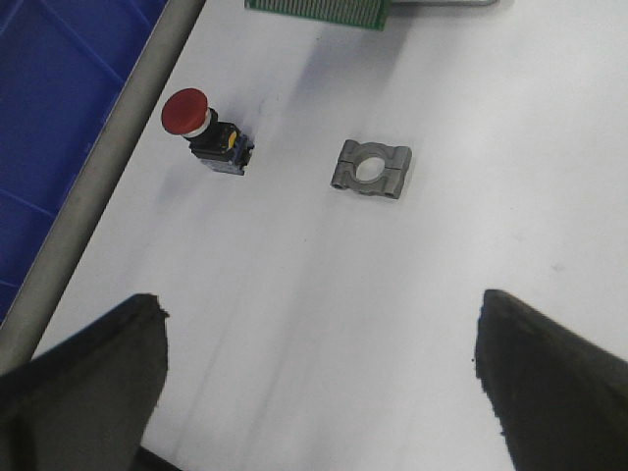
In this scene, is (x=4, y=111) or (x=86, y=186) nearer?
(x=4, y=111)

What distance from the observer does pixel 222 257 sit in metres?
0.382

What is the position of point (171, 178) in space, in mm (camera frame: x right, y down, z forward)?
(-129, -32, 433)

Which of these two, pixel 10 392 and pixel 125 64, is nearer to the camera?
pixel 10 392

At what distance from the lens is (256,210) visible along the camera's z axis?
38.7cm

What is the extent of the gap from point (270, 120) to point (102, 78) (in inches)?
6.25

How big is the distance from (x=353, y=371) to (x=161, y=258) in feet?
0.622

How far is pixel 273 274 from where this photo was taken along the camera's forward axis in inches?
14.17

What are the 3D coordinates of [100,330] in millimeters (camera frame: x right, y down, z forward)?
(-39, 21, 88)

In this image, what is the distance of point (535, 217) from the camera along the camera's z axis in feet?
1.007

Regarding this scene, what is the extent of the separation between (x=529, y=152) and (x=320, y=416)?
8.71 inches

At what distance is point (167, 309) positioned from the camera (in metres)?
0.382

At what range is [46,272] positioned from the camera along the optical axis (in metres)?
0.415

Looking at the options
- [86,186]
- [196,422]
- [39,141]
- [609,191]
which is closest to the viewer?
[609,191]

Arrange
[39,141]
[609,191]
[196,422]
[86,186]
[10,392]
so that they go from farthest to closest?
1. [86,186]
2. [39,141]
3. [196,422]
4. [609,191]
5. [10,392]

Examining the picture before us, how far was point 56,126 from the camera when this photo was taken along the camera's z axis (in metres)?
0.404

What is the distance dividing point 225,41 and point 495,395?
0.447 meters

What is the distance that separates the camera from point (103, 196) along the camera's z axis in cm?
45.3

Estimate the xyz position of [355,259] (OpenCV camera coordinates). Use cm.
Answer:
(2.9, 3.2, 34.1)

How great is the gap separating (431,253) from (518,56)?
6.38 inches

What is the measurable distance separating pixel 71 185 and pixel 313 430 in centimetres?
29.9

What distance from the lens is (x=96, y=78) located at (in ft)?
1.412
